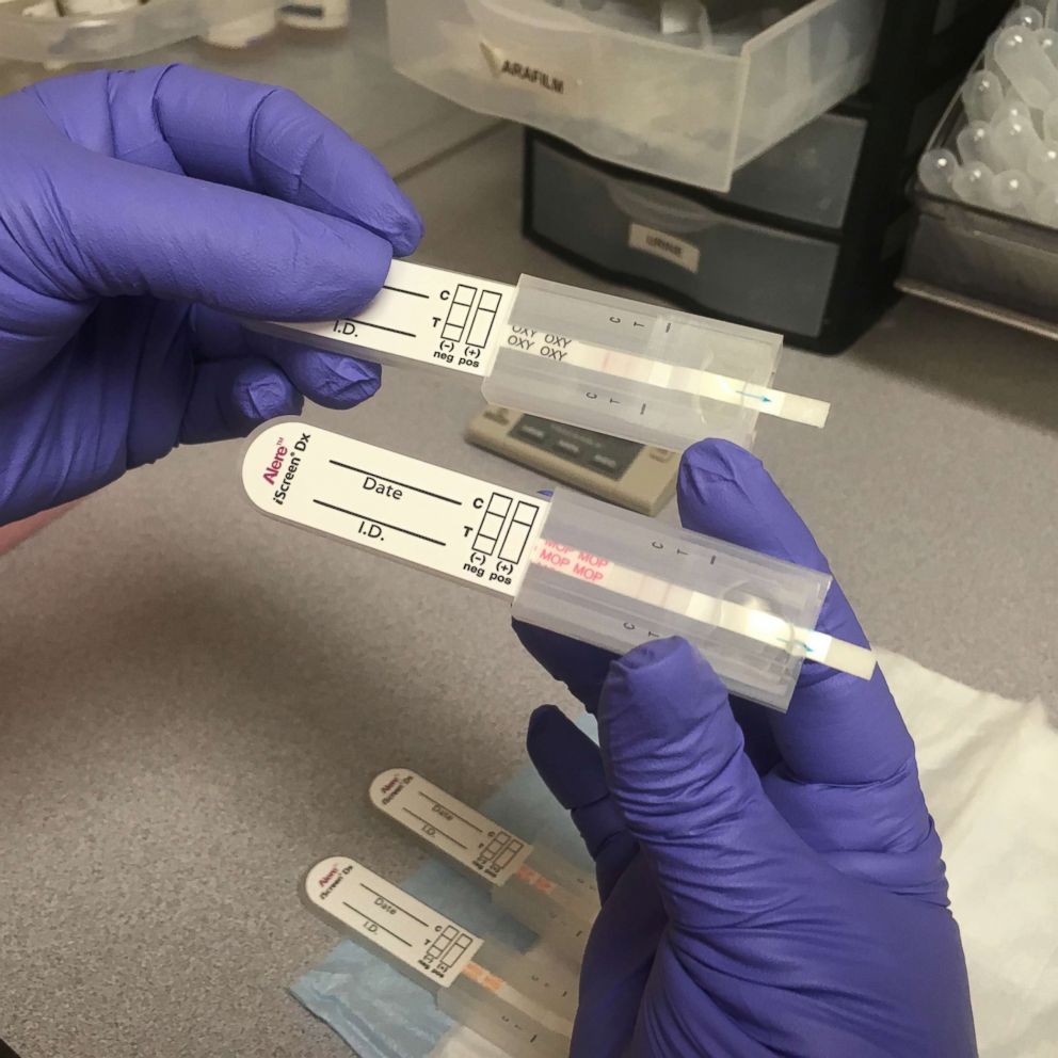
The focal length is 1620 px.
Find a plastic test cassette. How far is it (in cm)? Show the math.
Location: (558, 556)
Edges: (246, 458), (874, 662)
Size in the image = √((874 - 246)² + (662 - 458)²) = 660 px
True size ≈ 12.2 cm
Depth = focal length · true size / size in the image = 1620 · 12.2 / 660 = 29.9 cm
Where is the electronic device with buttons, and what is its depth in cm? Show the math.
Location: (581, 458)
Edges: (470, 421), (675, 490)
Size in the image = √((675 - 470)² + (490 - 421)²) = 216 px
True size ≈ 6.6 cm
Depth = focal length · true size / size in the image = 1620 · 6.6 / 216 = 49.5 cm
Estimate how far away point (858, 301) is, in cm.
56.2
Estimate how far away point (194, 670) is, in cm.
43.7
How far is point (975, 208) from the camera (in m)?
0.48
